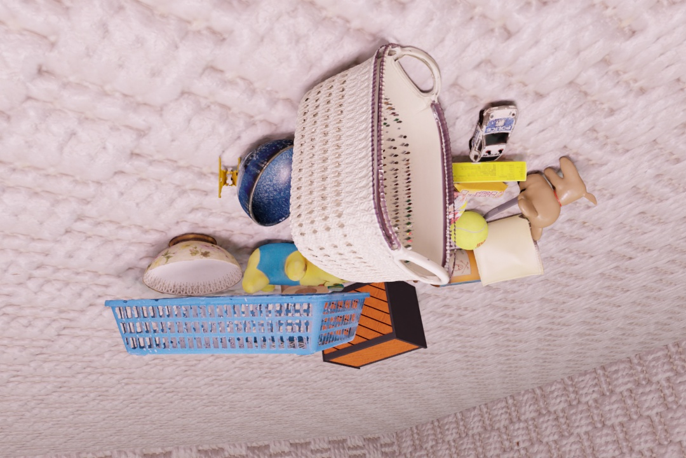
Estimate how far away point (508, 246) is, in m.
1.012
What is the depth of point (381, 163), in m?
0.556
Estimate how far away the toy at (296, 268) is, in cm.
97.7
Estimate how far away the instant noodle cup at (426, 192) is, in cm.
76.2
